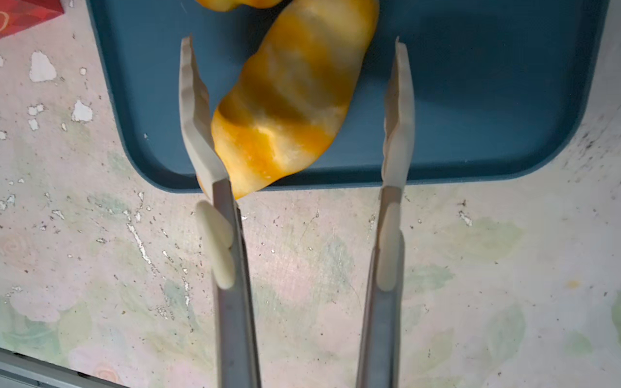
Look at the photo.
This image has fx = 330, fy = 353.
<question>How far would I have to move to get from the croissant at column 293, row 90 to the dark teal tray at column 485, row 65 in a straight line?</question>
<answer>0.110m.</answer>
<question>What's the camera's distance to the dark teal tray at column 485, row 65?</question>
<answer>0.193m.</answer>
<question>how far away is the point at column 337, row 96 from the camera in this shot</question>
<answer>0.168m.</answer>
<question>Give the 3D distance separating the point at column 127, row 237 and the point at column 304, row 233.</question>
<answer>0.141m.</answer>
